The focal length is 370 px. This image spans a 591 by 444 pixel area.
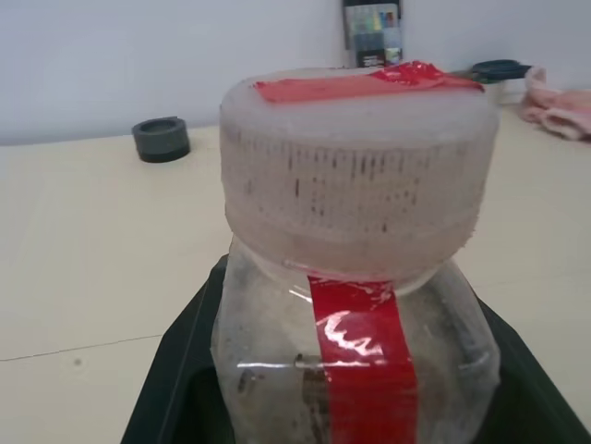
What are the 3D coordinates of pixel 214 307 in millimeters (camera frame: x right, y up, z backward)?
(-15, -16, -69)

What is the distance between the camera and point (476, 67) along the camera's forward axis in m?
0.590

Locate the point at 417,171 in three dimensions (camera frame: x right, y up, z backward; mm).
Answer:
(25, 10, -75)

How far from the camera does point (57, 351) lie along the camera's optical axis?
0.746 feet

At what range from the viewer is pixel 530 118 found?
518 mm

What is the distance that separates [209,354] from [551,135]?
0.564m

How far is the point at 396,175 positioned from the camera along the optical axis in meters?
0.075

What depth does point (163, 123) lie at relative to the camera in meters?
0.499

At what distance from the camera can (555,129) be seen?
475mm

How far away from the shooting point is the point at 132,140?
539mm

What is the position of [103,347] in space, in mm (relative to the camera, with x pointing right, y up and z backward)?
(-120, -79, -228)

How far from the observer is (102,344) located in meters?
0.230

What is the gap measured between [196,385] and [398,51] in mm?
563

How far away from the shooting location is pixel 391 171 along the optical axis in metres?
0.075
